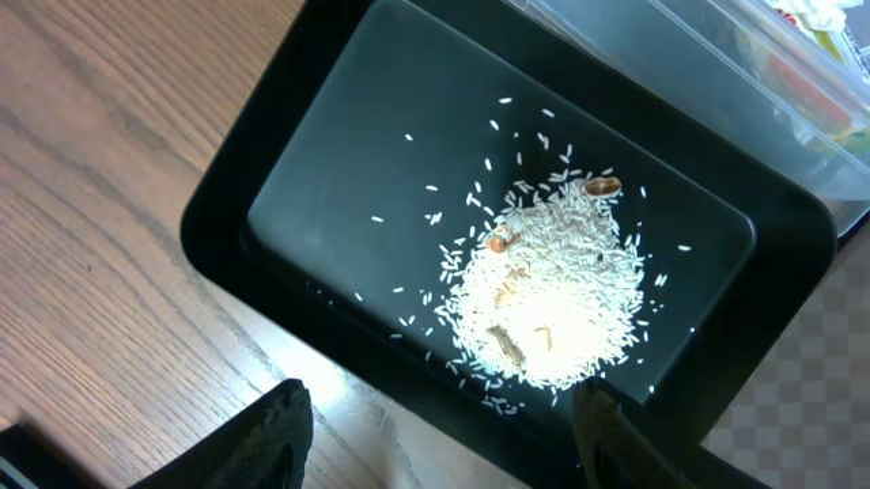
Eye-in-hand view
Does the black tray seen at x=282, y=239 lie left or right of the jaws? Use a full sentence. Relative to the gripper, the black tray seen at x=282, y=239 is on the left.
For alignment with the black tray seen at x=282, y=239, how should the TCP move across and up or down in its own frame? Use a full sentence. Aligning the claw with the black tray seen at x=282, y=239 in the gripper frame takes 9.0 centimeters left and 3.7 centimeters down.
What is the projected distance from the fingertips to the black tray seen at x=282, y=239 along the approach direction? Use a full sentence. To be level with the black tray seen at x=282, y=239, the gripper must still advance 15.8 centimeters.
